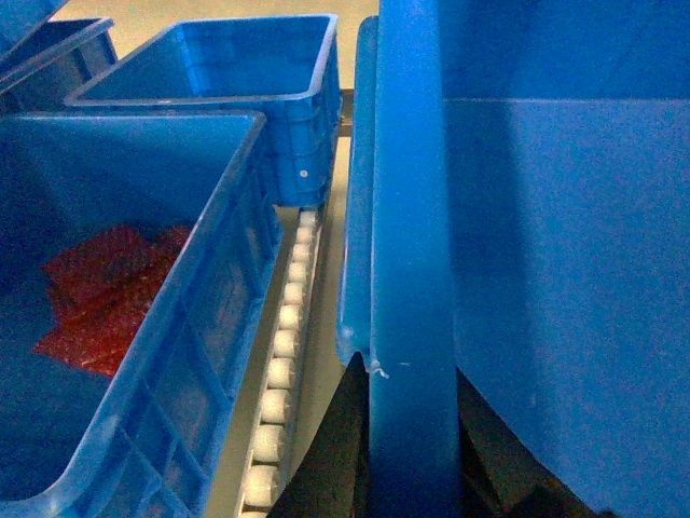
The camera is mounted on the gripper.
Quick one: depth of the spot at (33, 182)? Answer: The camera is 53.7 centimetres from the spot at (33, 182).
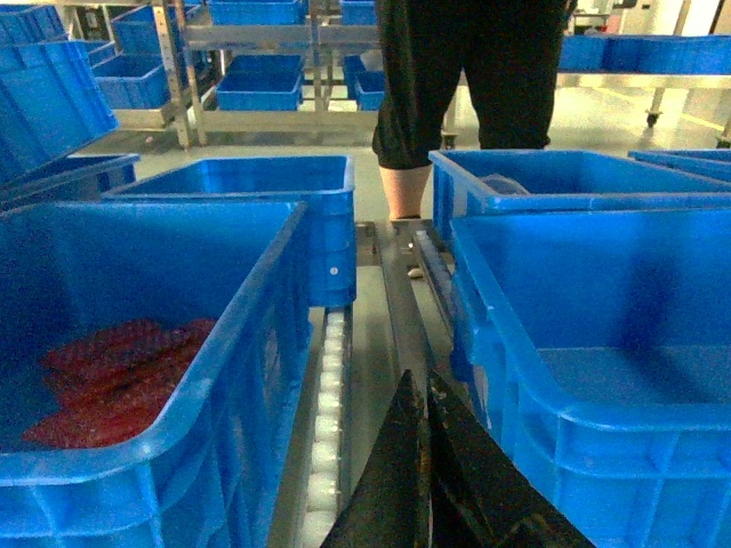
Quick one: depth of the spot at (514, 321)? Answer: The camera is 25.6 centimetres from the spot at (514, 321).
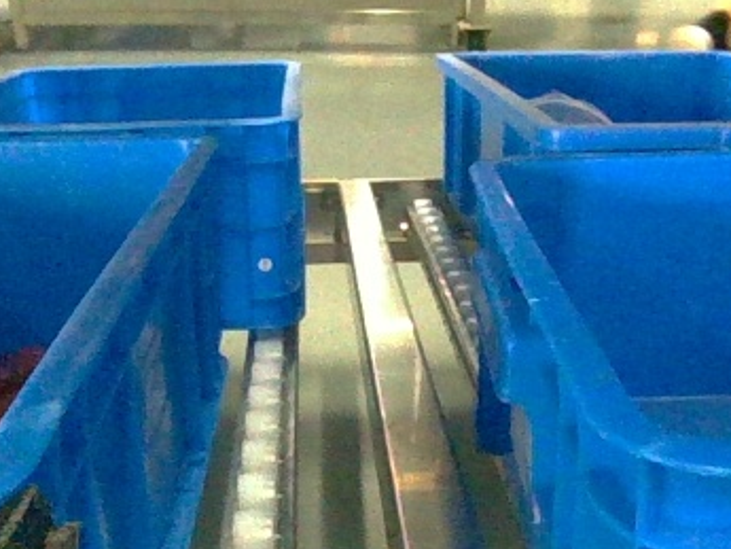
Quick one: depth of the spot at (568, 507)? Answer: The camera is 26.7 centimetres from the spot at (568, 507).
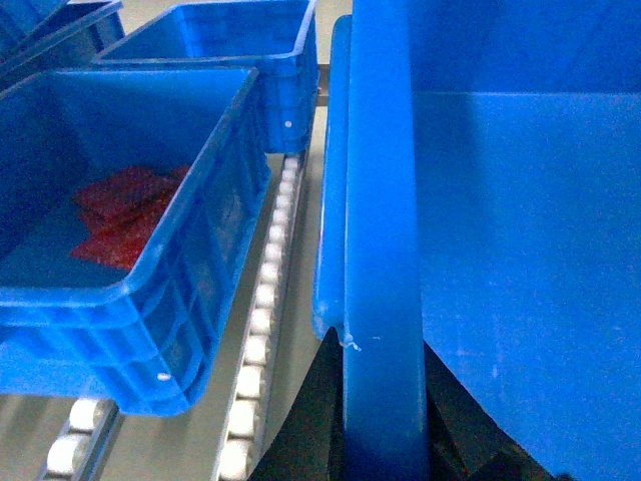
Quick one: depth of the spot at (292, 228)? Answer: The camera is 57.1 centimetres from the spot at (292, 228).
